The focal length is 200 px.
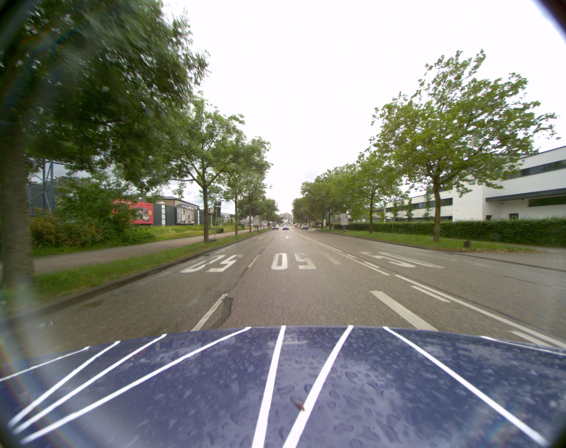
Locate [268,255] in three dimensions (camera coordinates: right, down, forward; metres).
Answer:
(-0.85, 1.60, 10.94)

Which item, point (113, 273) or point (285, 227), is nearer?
point (113, 273)

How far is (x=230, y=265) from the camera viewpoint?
27.9ft

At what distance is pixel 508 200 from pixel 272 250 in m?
34.5

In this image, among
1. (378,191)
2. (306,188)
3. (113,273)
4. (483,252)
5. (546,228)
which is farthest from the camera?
(306,188)

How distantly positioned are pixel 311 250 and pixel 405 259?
4997 mm

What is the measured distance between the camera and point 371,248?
1377 cm

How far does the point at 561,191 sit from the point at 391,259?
25.9 metres

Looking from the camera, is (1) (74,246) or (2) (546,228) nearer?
(1) (74,246)

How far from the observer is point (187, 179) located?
14103 mm

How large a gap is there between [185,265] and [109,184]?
11.7 metres

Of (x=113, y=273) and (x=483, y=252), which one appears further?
(x=483, y=252)

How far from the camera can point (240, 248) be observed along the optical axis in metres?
14.8

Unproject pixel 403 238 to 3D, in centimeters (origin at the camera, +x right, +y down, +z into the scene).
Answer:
(1089, 117, 1816)

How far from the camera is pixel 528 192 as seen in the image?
2457 centimetres

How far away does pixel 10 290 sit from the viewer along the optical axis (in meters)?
4.00

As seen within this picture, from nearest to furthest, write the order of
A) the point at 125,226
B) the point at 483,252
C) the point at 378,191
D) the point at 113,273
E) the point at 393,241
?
the point at 113,273 → the point at 483,252 → the point at 125,226 → the point at 393,241 → the point at 378,191

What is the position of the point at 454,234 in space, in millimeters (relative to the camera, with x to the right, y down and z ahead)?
(15708, 792, 18313)

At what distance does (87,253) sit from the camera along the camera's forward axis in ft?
36.6

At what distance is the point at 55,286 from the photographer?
4693 millimetres

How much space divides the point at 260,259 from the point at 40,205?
861 inches

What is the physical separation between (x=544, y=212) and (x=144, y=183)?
3872 centimetres

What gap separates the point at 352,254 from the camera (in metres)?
10.7
